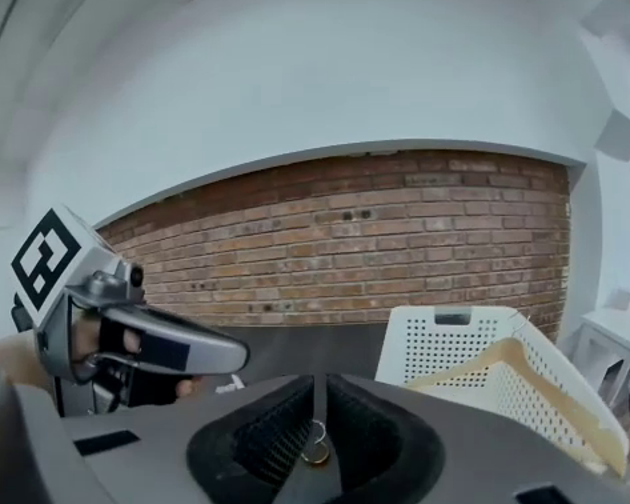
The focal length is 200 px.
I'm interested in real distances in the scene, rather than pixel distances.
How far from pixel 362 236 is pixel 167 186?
2.769 feet

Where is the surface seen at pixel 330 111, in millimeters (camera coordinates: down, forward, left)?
(-468, 606, -50)

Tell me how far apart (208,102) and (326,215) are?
26.43 inches

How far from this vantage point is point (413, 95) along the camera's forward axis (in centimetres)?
55.5

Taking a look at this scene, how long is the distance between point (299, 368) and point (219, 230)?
685mm

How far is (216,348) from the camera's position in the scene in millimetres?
122

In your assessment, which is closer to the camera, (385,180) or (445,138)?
(445,138)

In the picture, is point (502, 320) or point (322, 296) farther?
point (322, 296)

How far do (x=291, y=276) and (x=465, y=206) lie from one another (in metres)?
0.771

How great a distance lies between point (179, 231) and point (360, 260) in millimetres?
891

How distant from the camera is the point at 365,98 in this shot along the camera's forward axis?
582 mm

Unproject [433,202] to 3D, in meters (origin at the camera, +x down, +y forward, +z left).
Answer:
(-0.202, 0.708, -0.456)

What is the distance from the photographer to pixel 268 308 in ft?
2.853

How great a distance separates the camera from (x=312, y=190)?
78.8cm

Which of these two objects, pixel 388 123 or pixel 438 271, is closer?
pixel 388 123

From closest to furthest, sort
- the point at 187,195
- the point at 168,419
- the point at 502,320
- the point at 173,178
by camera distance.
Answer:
1. the point at 168,419
2. the point at 502,320
3. the point at 173,178
4. the point at 187,195

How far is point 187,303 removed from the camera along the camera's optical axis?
3.137ft

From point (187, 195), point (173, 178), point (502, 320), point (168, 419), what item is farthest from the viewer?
point (187, 195)

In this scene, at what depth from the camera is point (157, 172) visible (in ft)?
2.437

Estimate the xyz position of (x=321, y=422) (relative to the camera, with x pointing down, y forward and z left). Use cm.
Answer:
(35.8, 33.9, -1.2)

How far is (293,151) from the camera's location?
0.643 m

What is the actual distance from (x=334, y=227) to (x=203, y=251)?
24.94 inches

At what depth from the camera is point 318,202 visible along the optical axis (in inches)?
31.05
